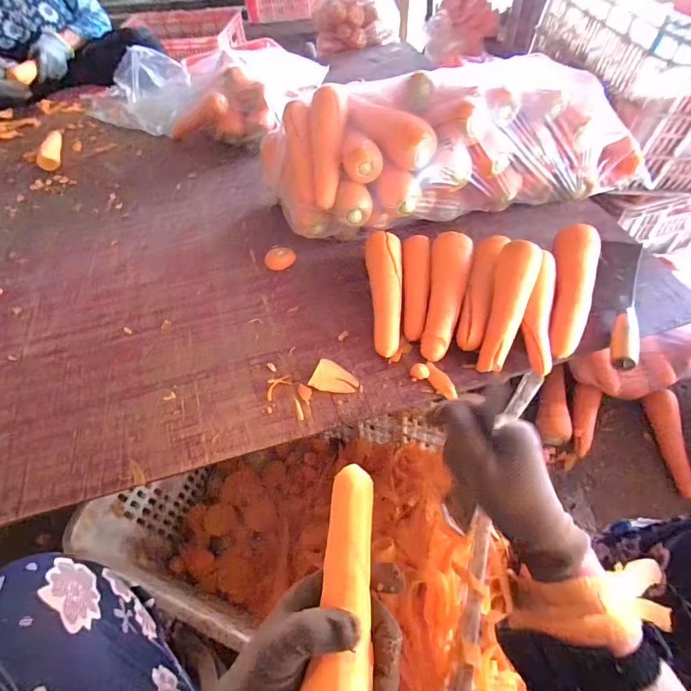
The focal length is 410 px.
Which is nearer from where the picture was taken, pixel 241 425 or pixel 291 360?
pixel 241 425

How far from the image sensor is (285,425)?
20.48 inches

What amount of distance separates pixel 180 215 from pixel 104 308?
24.0 cm

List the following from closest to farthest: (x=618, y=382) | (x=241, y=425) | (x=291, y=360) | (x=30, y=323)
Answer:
(x=241, y=425), (x=291, y=360), (x=30, y=323), (x=618, y=382)

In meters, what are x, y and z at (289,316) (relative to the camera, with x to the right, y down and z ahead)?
(-0.085, -0.045, 0.629)

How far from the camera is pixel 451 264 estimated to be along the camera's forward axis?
613 millimetres

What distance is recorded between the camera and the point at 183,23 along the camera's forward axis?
171.4 centimetres

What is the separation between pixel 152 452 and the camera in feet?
1.650

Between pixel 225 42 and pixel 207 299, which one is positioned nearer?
pixel 207 299

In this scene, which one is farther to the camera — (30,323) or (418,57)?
(418,57)

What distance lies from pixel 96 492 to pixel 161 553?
1.009ft

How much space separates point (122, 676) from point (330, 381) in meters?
0.344

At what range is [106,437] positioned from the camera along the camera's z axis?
0.519 meters

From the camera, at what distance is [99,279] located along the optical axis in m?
0.693

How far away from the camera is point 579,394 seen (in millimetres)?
849

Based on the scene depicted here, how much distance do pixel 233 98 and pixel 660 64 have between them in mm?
760

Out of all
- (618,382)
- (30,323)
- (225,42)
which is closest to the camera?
(30,323)

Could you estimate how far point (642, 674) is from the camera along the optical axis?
0.270 m

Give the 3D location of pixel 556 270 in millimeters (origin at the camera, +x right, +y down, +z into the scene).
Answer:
(306, -109, 599)

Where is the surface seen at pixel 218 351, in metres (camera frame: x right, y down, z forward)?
(-0.183, 0.008, 0.592)

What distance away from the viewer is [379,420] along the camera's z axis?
0.693 m

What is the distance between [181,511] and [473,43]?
5.821 ft

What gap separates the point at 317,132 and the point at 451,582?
25.57 inches
